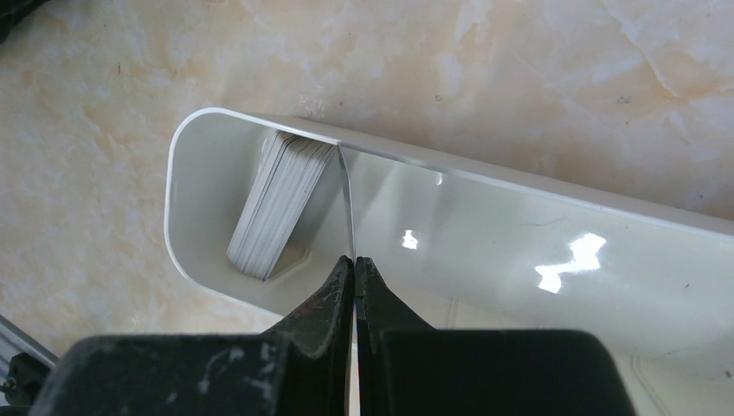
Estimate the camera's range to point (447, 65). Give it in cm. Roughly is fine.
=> 23 centimetres
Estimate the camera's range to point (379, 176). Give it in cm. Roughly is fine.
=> 25 centimetres
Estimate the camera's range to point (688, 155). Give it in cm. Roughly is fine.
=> 20 centimetres
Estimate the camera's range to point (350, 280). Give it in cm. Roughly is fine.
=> 11 centimetres
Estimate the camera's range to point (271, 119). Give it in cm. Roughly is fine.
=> 19 centimetres
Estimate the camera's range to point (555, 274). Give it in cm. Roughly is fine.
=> 23 centimetres
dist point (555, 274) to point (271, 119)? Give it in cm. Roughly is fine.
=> 19 centimetres
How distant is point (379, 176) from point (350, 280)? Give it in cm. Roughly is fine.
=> 14 centimetres
